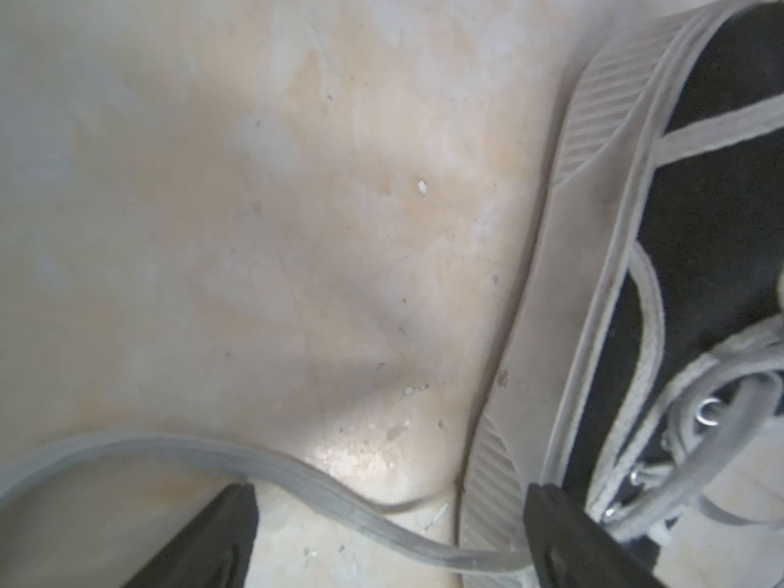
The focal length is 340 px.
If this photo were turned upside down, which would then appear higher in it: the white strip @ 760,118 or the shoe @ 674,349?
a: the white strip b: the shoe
b
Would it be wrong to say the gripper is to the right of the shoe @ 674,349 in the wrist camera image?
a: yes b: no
a
